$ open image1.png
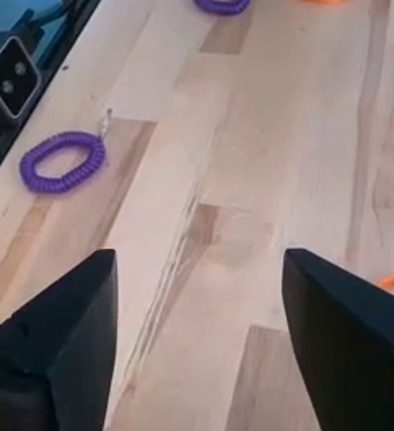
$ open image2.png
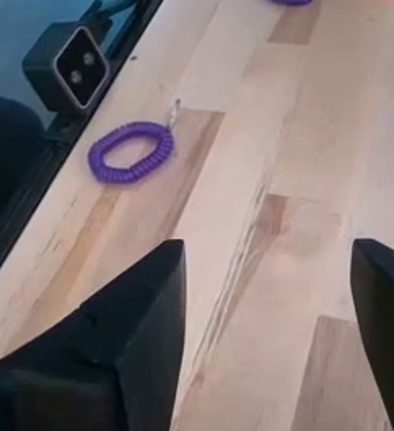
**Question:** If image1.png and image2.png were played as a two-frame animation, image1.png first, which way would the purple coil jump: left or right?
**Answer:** right

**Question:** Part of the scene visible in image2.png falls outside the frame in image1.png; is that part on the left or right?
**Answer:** left

